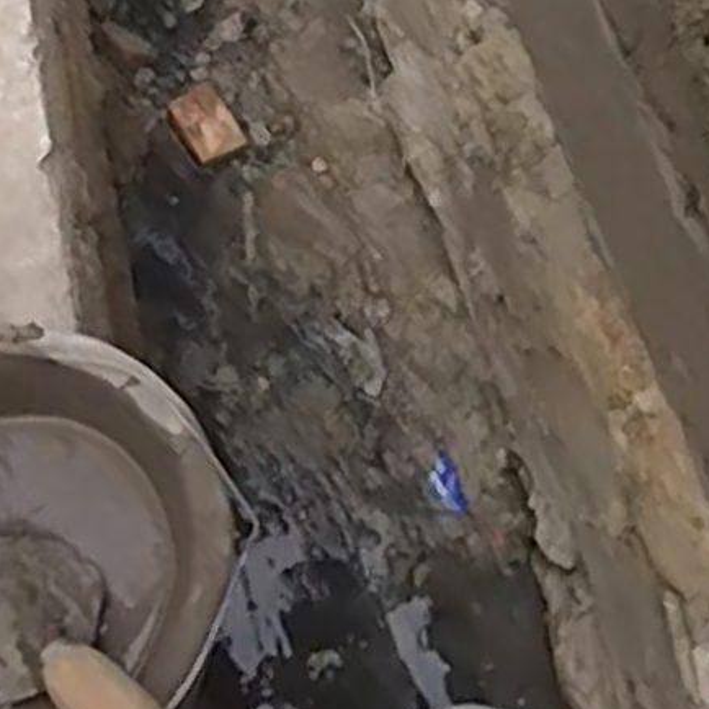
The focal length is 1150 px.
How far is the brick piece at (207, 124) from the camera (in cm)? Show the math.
Edges: (185, 91), (229, 159)
Real size ~ 9.3 cm
Size in the image = sqrt((229 - 185)**2 + (159 - 91)**2) = 81 px
Distance from the camera = focal length * real size / size in the image = 1150 * 9.3 / 81 = 132.0 cm
